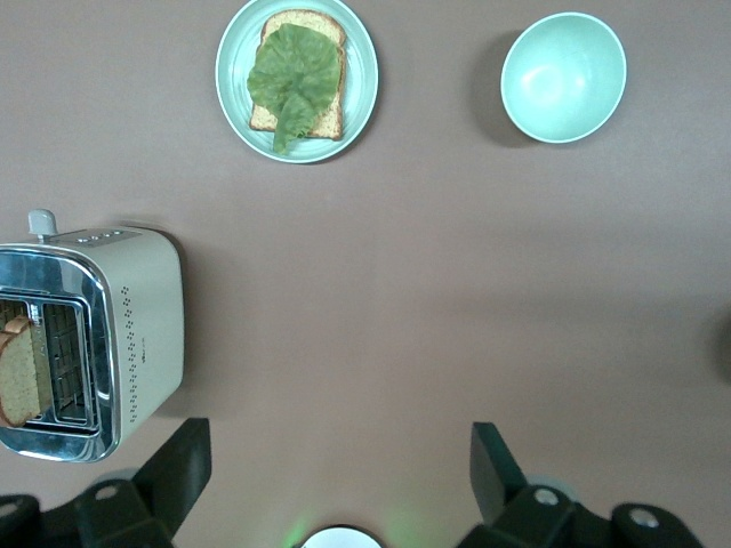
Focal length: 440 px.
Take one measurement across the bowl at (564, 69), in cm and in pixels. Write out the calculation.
Real span ~ 13.2 cm
Edges: (501, 77), (625, 77)
Apparent span = 625 - 501 = 124 px
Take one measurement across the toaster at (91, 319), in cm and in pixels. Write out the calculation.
Real span ~ 27.0 cm
Edges: (91, 230), (91, 461)
Apparent span = 461 - 230 = 231 px
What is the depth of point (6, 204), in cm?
61.8
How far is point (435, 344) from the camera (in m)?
0.626
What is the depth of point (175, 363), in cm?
61.1
